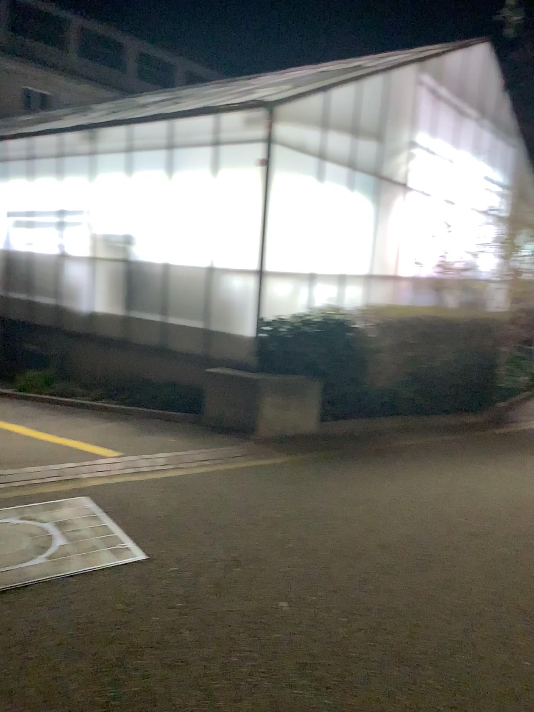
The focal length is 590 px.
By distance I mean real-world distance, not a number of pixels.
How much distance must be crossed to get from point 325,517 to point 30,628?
2.26 meters

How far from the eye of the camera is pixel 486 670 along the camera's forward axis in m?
2.74

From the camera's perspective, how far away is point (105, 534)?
3.76 meters

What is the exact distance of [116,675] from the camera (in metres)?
2.49

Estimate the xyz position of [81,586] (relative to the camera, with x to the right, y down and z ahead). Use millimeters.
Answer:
(-989, 1274, 3150)

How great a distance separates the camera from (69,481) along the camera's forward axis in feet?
14.6

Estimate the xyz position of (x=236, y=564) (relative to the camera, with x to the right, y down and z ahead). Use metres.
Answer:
(-0.18, 1.31, 3.57)

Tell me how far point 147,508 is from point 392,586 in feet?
5.87

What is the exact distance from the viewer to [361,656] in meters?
2.77

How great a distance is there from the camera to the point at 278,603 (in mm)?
3164

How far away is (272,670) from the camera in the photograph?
8.55 ft

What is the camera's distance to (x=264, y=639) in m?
2.83

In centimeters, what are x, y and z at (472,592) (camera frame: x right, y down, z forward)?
(121, 143, 345)

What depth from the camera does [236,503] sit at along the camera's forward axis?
4.53 metres
